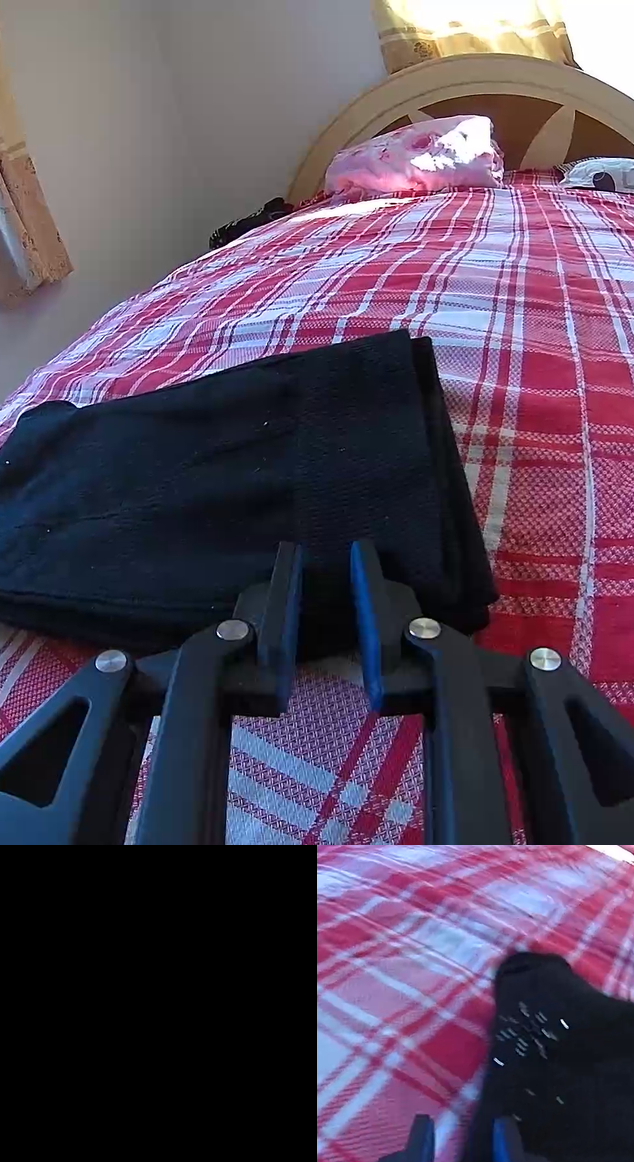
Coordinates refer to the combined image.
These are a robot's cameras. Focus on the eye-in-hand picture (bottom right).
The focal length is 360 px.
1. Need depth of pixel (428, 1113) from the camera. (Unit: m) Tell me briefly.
Its depth is about 0.15 m.
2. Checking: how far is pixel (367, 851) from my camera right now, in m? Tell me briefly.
It's about 0.41 m away.
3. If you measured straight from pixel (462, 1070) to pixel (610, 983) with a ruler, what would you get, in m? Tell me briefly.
Around 0.17 m.
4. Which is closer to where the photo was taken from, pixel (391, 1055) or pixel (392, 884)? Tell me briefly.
Pixel (391, 1055) is closest.
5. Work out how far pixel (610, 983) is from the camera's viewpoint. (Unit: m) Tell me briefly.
It's about 0.29 m away.
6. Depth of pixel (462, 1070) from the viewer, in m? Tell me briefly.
Estimated at 0.18 m.
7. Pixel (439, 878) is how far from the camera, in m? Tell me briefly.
Approximately 0.37 m.
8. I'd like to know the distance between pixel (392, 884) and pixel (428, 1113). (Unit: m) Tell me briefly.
Around 0.25 m, point to point.
